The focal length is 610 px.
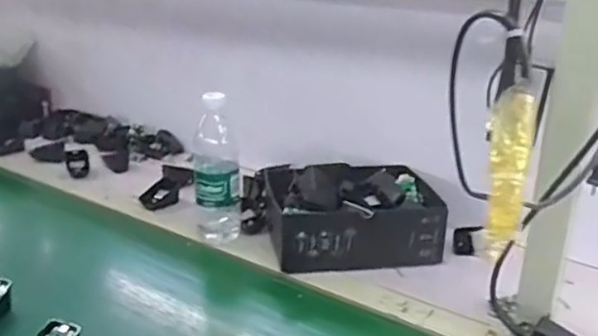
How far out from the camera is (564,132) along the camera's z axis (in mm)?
593

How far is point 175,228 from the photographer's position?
1079 millimetres

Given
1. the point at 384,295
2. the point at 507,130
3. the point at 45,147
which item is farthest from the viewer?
the point at 45,147

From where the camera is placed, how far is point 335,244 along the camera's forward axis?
2.767ft

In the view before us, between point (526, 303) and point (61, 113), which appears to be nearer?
point (526, 303)

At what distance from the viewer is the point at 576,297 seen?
32.14 inches

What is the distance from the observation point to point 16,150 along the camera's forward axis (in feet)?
4.722

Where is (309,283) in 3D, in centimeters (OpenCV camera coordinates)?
(1.4, 15.9, 83.8)

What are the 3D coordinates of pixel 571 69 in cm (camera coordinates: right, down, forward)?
(25.9, -9.4, 57.8)

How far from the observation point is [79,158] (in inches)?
47.75

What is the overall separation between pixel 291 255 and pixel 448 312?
0.219 metres

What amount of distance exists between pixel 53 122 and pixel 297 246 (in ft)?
3.301

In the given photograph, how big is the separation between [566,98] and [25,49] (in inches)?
56.85

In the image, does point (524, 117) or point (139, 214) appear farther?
point (139, 214)

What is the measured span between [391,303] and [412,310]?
3.0 cm

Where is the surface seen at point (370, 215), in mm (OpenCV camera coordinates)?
(99, 66, 839)

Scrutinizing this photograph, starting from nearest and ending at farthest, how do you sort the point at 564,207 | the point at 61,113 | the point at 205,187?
the point at 564,207 < the point at 205,187 < the point at 61,113

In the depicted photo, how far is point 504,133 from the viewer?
25.3cm

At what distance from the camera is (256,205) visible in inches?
39.53

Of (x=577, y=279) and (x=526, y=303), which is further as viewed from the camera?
(x=577, y=279)

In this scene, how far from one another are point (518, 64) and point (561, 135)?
1.216 ft

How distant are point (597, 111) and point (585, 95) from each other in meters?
0.018

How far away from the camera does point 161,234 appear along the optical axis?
91.2 centimetres
